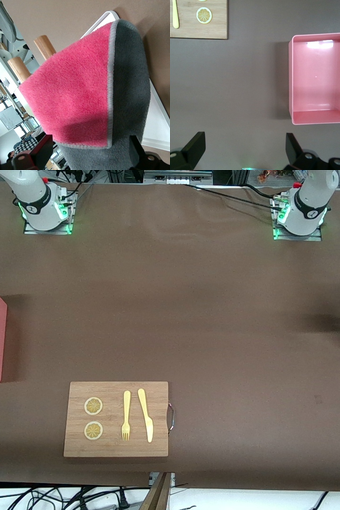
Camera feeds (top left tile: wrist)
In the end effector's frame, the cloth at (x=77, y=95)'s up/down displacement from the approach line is 0.054m up.
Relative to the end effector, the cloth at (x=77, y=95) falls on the left.
